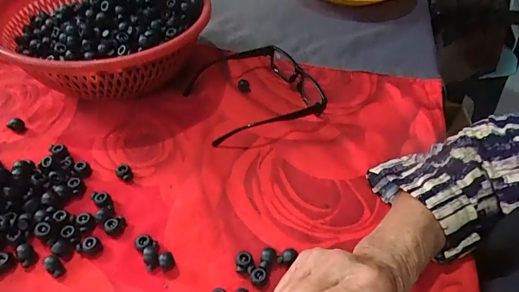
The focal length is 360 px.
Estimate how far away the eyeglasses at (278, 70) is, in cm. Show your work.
Edges: (182, 95), (295, 61)
Real size: about 15.4 cm
Size in the image = sqrt((295 - 182)^2 + (95 - 61)^2) = 118 px
Distance from the camera = focal length * real size / size in the image = 360 * 15.4 / 118 = 47.0 cm
